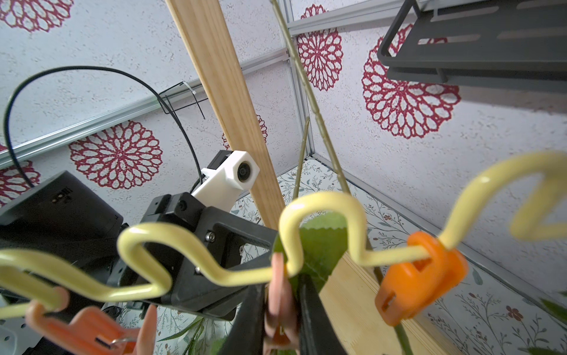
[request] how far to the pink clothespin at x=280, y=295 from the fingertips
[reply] 0.6 in
